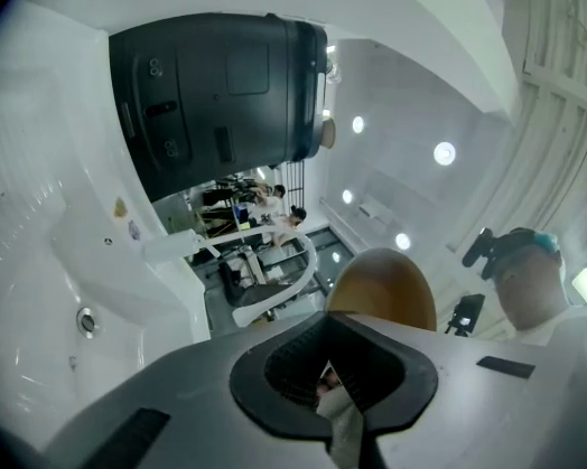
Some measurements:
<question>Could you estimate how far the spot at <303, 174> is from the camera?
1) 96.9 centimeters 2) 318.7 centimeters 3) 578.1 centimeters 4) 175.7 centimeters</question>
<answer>3</answer>
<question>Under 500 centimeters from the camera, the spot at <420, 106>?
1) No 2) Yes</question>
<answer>2</answer>
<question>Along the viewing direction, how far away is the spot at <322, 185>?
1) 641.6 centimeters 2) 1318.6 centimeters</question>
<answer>1</answer>
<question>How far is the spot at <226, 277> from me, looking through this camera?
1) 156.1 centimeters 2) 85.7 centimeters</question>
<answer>1</answer>
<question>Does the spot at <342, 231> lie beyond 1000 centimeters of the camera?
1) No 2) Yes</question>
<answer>1</answer>
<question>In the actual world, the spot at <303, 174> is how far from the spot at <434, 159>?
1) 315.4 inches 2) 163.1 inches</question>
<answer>2</answer>
